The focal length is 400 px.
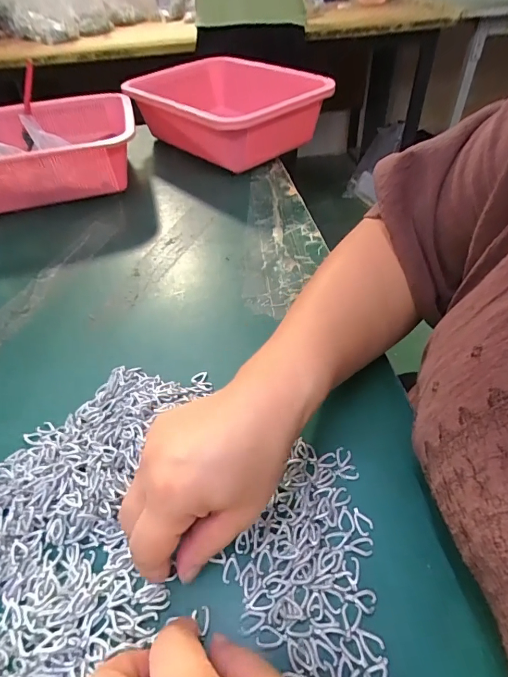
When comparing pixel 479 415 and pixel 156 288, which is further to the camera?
pixel 156 288

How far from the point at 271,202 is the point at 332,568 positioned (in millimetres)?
447

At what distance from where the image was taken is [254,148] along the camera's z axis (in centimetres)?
59.0

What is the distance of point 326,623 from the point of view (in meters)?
0.21

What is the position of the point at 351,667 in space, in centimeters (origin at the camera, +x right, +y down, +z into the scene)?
(4.8, 16.3, 19.7)

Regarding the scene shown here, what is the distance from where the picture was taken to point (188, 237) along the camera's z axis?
496 mm

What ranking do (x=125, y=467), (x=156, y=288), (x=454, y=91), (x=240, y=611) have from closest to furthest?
(x=240, y=611), (x=125, y=467), (x=156, y=288), (x=454, y=91)

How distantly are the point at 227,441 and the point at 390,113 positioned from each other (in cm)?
279.9

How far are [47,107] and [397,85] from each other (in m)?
2.32

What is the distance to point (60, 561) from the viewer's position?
0.24 meters

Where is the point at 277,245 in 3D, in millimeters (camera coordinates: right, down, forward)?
(27, -108, 470)

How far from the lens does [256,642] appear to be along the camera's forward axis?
209 mm

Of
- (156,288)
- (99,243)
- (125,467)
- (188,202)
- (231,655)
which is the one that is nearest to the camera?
(231,655)

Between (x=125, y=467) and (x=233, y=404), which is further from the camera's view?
(x=125, y=467)

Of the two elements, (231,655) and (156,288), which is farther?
(156,288)

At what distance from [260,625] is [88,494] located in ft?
0.42

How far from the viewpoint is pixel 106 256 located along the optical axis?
1.555 ft

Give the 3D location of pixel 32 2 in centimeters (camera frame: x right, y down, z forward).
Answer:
(-64.1, -97.0, 118.7)

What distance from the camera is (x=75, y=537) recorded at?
0.25m

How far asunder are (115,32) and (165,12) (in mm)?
258

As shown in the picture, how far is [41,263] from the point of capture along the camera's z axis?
0.48 m

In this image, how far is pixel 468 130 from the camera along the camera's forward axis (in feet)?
0.88

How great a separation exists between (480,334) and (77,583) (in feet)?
0.85
